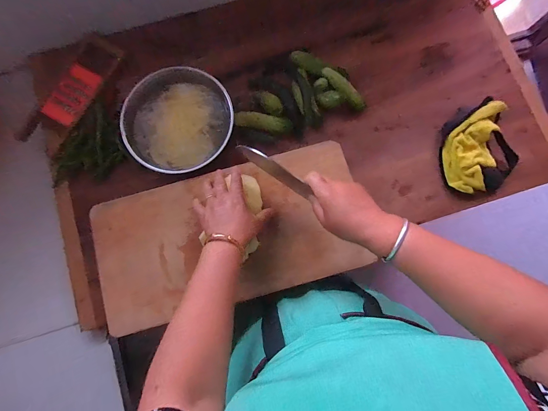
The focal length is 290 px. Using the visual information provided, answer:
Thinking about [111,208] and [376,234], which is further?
[111,208]

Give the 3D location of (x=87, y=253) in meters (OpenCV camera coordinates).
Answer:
(-0.372, 0.095, 0.574)

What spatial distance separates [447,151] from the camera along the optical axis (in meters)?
0.578

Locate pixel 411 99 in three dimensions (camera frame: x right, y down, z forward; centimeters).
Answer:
(29.2, -22.5, 61.3)

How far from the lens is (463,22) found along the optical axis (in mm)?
628

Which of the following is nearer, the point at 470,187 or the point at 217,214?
the point at 217,214

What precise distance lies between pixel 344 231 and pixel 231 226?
0.520ft

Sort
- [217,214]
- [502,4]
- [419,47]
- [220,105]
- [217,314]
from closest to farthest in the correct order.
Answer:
[217,314] < [217,214] < [220,105] < [419,47] < [502,4]

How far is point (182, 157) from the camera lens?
1.838 feet

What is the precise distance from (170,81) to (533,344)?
0.640m

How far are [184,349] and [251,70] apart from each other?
56.3 cm

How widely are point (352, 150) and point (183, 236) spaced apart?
14.85 inches

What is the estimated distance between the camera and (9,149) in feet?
1.989

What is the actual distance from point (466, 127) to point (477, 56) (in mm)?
196

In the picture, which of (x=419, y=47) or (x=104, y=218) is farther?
(x=419, y=47)

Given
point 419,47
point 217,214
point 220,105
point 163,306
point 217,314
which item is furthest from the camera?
point 419,47

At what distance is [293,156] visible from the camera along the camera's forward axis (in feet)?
1.747

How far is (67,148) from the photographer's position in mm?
582

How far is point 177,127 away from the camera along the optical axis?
1.841ft

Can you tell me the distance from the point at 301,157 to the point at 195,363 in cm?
36.9

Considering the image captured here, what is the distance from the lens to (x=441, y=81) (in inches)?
24.12

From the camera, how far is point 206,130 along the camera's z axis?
0.561m

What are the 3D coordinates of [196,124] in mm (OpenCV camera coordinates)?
(-151, -157, 561)
